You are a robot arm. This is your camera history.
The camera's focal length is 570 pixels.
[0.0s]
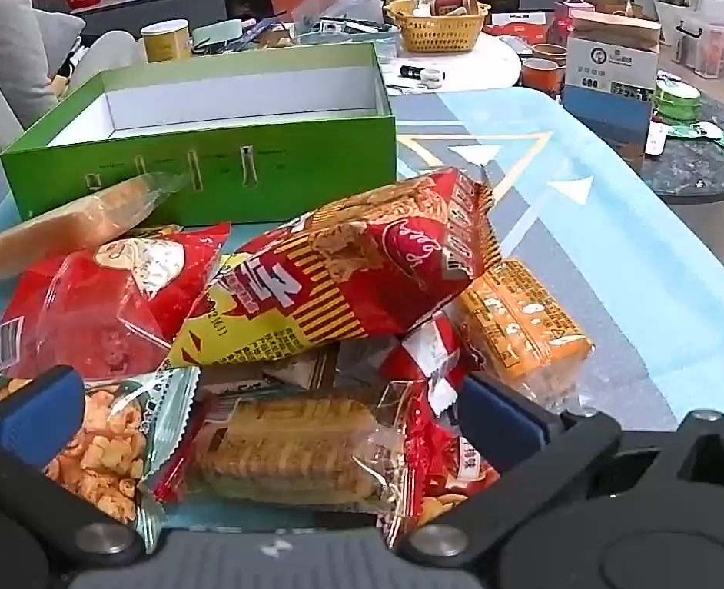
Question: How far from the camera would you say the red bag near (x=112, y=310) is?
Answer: Depth: 23.0 centimeters.

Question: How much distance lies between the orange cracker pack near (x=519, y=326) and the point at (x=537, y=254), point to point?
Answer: My estimate is 11.3 centimeters.

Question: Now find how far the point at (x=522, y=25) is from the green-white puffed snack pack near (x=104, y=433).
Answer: About 250.9 centimeters.

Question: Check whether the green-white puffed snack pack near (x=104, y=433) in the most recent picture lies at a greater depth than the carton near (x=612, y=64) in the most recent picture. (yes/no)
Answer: no

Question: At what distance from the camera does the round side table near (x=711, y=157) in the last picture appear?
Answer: Depth: 83.5 centimeters.

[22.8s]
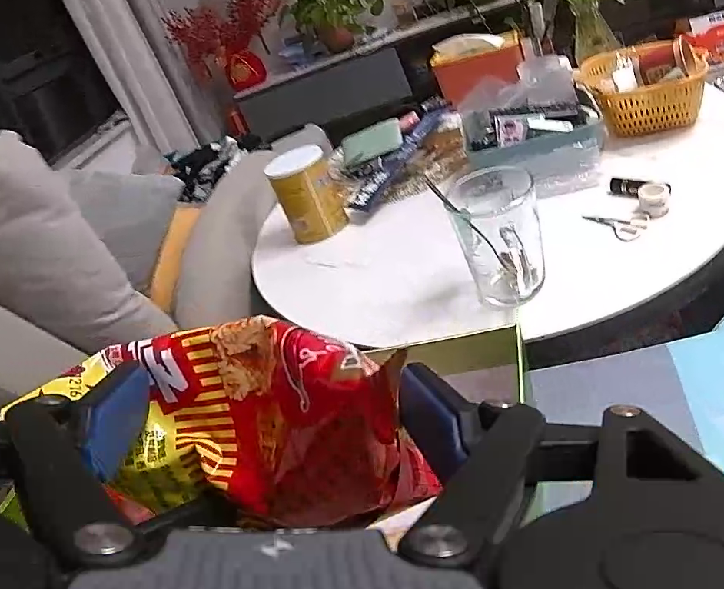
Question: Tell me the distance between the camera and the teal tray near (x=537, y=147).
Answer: 64.6 centimeters or so.

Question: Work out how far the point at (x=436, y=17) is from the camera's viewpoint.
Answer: Its depth is about 201.4 centimeters.

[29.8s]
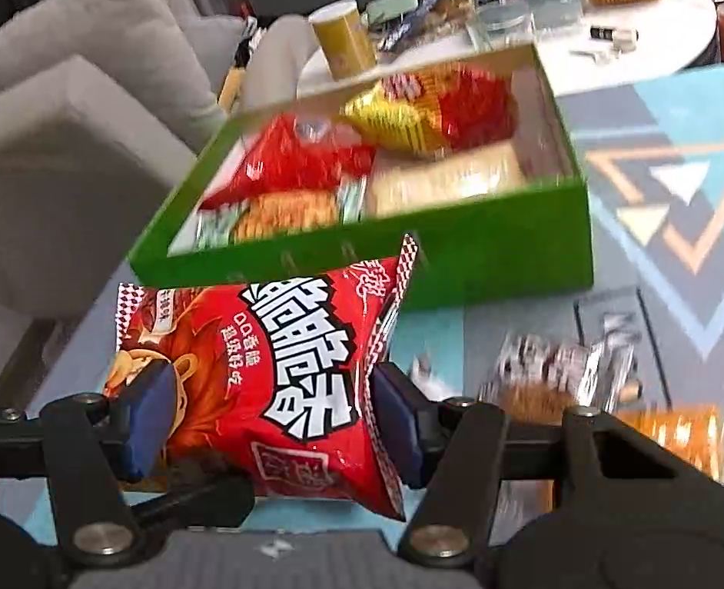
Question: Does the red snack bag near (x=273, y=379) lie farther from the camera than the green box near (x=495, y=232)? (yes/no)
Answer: no

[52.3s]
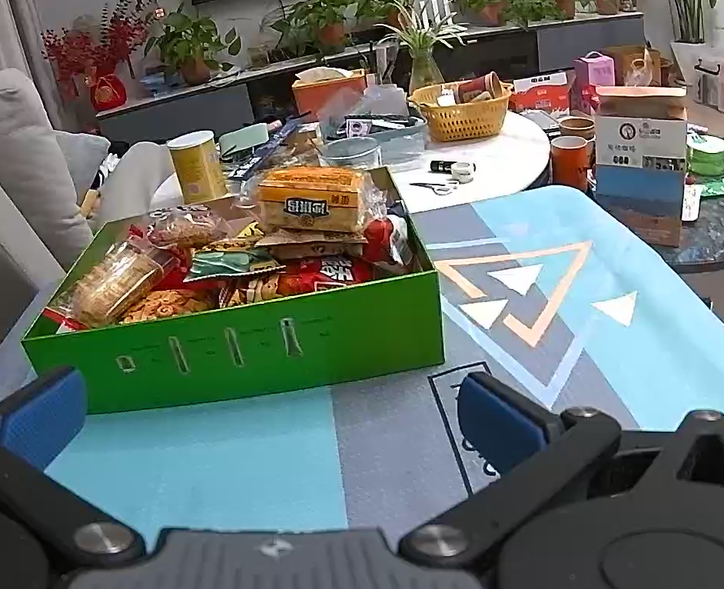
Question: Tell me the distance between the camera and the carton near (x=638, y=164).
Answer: Looks like 73.4 centimeters.

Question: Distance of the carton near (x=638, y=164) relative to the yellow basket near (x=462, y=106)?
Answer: Just about 36.7 centimeters.

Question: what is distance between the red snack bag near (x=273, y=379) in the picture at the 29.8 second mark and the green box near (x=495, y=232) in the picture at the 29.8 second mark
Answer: Around 18.0 centimeters.

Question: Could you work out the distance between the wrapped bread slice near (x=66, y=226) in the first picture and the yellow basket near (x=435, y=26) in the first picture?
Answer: I get 86.9 centimeters.

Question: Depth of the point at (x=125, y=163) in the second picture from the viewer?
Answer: Looks like 197.1 centimeters.

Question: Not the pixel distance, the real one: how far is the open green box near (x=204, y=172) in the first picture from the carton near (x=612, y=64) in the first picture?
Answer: Roughly 63.8 centimeters.

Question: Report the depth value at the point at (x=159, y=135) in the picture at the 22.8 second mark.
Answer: About 208.2 centimeters from the camera.

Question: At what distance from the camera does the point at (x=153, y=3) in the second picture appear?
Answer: 202.4 centimeters from the camera.

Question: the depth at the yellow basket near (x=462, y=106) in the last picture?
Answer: Roughly 98.6 centimeters from the viewpoint.

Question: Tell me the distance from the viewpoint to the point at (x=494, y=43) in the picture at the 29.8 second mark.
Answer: I'd say 62.2 centimeters.

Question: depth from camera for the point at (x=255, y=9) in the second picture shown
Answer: It's 204.4 centimeters away.

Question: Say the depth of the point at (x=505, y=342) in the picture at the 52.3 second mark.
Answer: It's about 37.8 centimeters away.

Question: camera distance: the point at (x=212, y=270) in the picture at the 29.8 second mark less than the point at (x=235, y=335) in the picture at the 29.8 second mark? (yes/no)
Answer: no

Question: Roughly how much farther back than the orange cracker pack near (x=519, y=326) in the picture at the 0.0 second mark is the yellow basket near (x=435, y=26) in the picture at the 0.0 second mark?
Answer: It's 72.0 centimeters farther away.

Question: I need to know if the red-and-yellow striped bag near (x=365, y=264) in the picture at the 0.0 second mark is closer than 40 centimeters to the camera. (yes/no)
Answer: yes

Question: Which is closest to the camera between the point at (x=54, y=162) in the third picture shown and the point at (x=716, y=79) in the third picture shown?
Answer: The point at (x=716, y=79) in the third picture shown is closest.

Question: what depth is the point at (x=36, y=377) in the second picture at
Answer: That's 45.3 centimeters.

